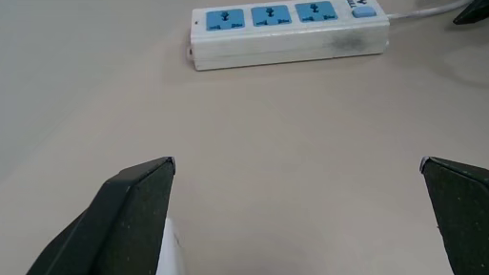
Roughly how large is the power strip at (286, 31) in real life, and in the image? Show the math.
Actual size ≈ 17.3 cm
Edge pixels: (191, 40), (388, 22)
Size in the image = √((388 − 191)² + (40 − 22)²) = 198 px
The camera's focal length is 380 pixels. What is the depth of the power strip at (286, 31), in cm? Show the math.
Distance = focal length × actual size ÷ size in the image = 380 × 17.3 ÷ 198 = 33.2 cm
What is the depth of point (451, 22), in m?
0.374
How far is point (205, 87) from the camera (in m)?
0.328
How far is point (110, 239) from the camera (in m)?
0.064
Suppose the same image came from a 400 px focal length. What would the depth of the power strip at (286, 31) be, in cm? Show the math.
Distance = focal length × actual size ÷ size in the image = 400 × 17.3 ÷ 198 = 34.9 cm
